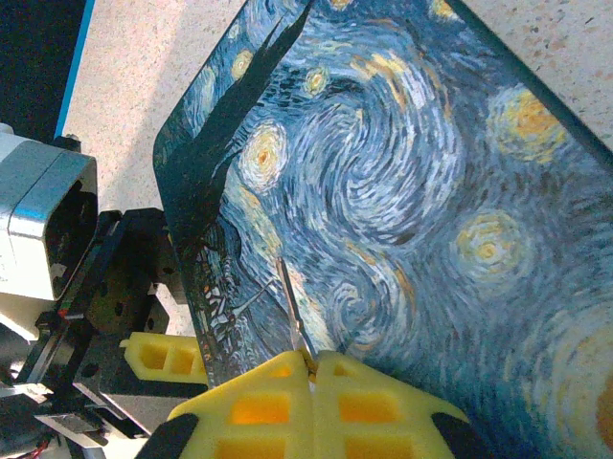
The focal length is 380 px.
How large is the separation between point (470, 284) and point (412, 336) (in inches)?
0.69

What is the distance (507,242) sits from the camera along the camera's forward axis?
0.237 feet

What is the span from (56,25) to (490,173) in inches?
27.17

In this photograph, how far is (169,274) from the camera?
208 millimetres

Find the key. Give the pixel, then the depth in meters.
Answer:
(292, 307), 0.105 meters

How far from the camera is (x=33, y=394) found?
143 millimetres

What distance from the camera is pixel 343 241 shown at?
0.323ft

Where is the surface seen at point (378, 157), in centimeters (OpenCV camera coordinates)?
(1.8, -1.9, 9.4)

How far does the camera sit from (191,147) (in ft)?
0.50

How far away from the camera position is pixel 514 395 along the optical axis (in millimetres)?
69

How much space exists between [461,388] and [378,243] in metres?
0.04

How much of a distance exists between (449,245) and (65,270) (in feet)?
0.48

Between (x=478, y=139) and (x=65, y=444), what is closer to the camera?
(x=478, y=139)

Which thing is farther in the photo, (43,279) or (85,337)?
(85,337)

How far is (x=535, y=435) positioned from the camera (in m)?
0.07

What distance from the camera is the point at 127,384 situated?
0.13 meters

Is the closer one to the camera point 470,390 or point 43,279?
point 470,390

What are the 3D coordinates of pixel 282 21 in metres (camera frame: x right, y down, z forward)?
(-0.009, -0.070, 0.123)
